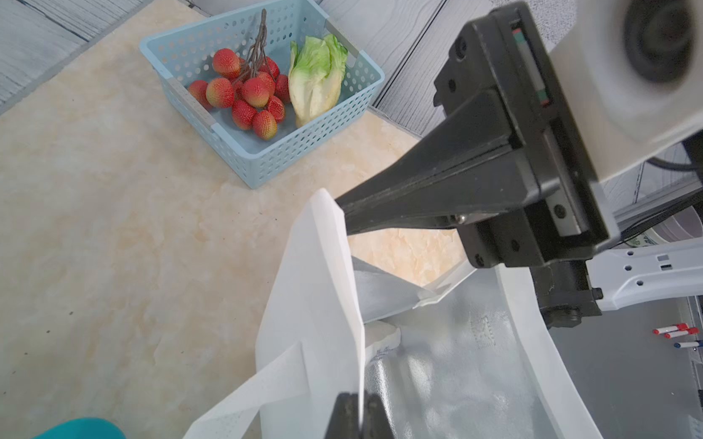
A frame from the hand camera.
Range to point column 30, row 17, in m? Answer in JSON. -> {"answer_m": 0.366}
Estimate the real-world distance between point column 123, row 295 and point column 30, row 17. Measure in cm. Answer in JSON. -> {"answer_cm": 35.0}
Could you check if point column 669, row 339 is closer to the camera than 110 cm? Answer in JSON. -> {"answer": true}
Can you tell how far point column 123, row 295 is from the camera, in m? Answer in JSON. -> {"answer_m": 0.310}
